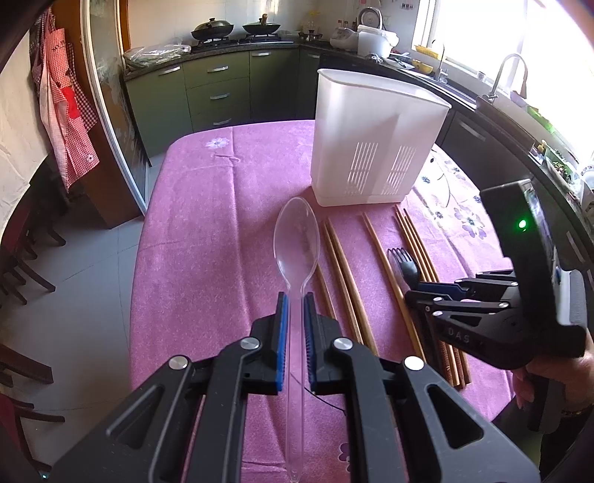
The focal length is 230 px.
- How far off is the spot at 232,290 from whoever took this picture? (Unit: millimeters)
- 212 mm
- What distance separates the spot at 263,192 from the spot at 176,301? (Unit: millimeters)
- 173 mm
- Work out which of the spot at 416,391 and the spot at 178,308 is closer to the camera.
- The spot at 416,391
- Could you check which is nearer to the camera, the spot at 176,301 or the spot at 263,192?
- The spot at 176,301
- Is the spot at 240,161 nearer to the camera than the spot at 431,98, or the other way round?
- The spot at 431,98
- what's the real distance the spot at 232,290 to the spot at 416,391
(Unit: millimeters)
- 189 mm
